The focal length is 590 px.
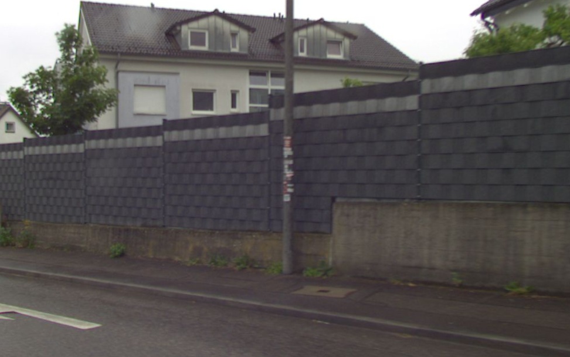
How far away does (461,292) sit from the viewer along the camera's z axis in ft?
26.2

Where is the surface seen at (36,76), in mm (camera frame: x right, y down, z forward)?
(-7261, -2917, 16314)

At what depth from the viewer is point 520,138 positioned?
7.75 m

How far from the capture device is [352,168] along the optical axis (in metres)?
8.93

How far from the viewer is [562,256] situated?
7.39m

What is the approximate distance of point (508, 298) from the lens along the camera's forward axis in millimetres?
7588

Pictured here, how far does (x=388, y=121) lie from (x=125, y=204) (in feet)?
19.3

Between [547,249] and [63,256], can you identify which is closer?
[547,249]

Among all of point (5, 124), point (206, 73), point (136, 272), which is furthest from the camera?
point (5, 124)

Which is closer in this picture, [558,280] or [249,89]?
[558,280]

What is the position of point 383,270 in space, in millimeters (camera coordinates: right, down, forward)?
(1350, 1266, 8535)

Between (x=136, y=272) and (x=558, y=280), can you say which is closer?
(x=558, y=280)

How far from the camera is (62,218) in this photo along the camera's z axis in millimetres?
13043

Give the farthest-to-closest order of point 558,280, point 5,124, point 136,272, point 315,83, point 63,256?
point 5,124
point 315,83
point 63,256
point 136,272
point 558,280

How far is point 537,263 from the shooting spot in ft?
24.6

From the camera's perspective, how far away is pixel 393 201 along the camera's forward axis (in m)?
8.64

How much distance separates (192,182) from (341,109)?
3.23 metres

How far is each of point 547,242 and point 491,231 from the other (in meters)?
0.62

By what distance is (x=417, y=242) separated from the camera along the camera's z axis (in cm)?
833

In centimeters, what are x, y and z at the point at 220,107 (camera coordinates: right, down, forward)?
(-302, -316, 2686)

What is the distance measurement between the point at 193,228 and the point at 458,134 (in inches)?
197

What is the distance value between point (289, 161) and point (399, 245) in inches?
81.2

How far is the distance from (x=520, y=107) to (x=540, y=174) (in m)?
0.83
